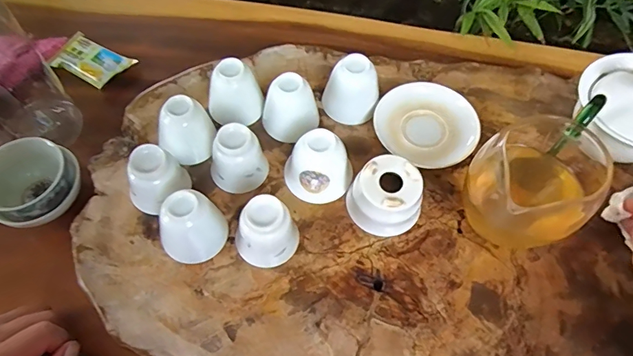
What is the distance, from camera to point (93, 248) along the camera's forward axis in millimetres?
338

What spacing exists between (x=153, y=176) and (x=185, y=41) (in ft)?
0.876

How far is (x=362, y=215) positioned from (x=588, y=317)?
0.181 meters

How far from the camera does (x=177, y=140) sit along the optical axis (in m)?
0.369

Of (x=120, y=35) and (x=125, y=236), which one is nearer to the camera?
(x=125, y=236)

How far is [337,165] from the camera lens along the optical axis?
35.5cm

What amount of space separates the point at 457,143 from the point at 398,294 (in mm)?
143

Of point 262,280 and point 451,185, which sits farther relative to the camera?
point 451,185

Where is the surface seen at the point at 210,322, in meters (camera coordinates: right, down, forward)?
(-0.080, 0.109, 0.317)

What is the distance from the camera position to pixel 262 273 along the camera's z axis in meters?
0.341

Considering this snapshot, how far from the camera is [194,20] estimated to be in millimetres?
547

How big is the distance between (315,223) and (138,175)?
0.149 meters

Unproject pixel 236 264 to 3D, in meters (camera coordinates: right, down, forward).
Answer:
(-0.065, 0.071, 0.343)

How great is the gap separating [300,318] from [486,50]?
38.8 cm

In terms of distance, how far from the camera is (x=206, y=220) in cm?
32.3

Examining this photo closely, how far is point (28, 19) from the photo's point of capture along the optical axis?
21.68 inches

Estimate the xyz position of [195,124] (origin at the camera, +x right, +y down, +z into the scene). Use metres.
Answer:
(-0.103, -0.046, 0.359)

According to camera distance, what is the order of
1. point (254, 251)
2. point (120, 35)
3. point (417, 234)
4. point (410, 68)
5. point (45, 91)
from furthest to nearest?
point (120, 35), point (45, 91), point (410, 68), point (417, 234), point (254, 251)

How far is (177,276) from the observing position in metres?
0.335

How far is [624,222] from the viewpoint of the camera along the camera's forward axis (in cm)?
35.7

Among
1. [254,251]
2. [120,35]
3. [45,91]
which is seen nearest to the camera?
[254,251]

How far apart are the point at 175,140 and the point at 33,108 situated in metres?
0.233

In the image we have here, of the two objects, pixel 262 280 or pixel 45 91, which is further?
pixel 45 91
